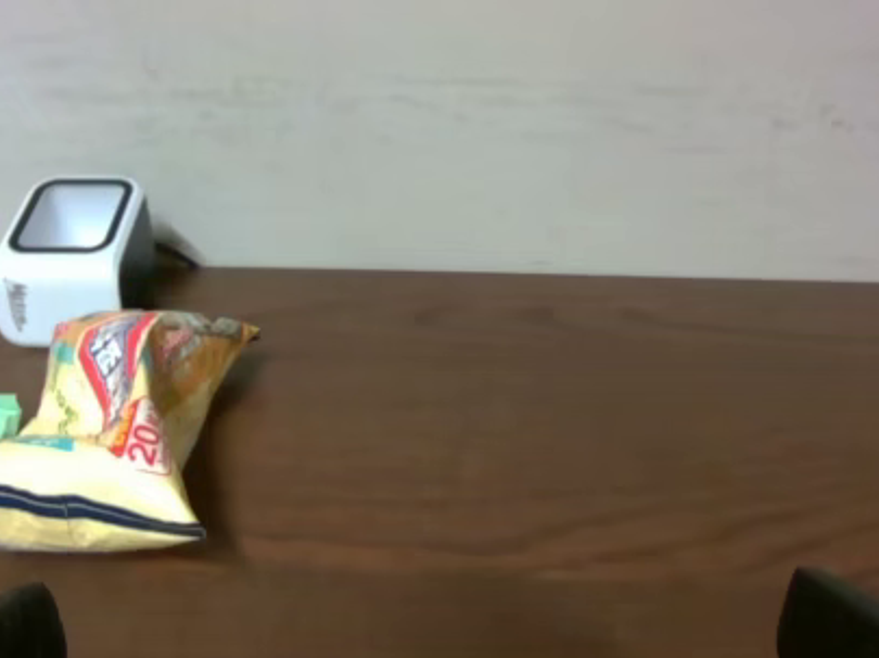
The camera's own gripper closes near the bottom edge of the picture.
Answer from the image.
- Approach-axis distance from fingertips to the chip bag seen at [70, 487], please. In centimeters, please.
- ~17.2 centimeters.
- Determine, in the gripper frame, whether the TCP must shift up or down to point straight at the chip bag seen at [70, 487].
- Down.
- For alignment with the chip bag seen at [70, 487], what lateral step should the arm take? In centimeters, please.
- Left: 14.0 centimeters.
